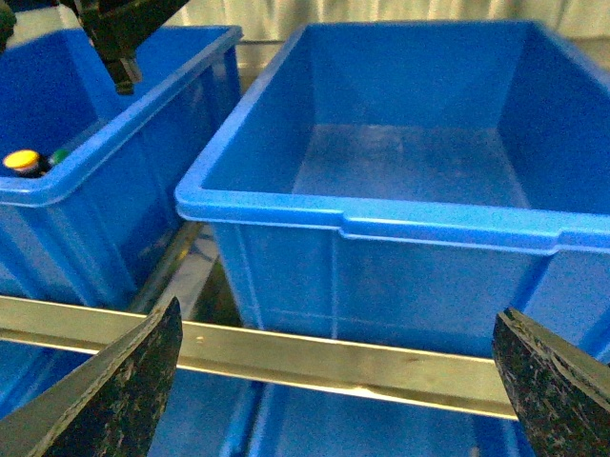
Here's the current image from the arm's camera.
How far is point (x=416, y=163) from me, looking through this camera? 23.1 in
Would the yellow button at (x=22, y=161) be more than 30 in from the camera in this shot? no
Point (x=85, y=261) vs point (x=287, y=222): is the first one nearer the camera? no
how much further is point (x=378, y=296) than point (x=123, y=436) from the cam 8.4 in
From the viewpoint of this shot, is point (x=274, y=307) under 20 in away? yes
